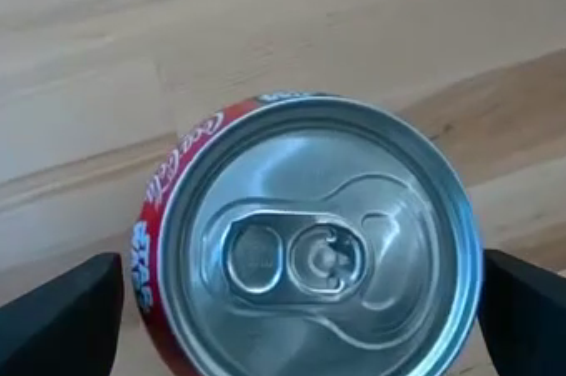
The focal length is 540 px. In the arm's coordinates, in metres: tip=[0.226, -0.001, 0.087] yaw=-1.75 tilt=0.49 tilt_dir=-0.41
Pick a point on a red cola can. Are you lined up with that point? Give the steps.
Red cola can: at (312, 263)
Where the gripper would land: (300, 279)
Offset right in the image ≈ -0.001 m
Offset up in the image ≈ 0.004 m
Image right, in the arm's axes = (cos(yaw), sin(yaw)) = (cos(-1.75), sin(-1.75)) = (-0.178, -0.984)
Image up, in the arm's axes = (-sin(yaw), cos(yaw)) = (0.984, -0.178)
Move = offset right × image right + offset up × image up = -0.001 × (-0.178, -0.984) + 0.004 × (0.984, -0.178) = (0.004, 0.000) m
Target = tip + move = (0.226, -0.001) + (0.004, 0.000) = (0.230, -0.001) m
Length of the move = √(0.004² + 0.000²) = 0.004 m
Lined up (within 0.02 m)? 0.004 < 0.02, so yes
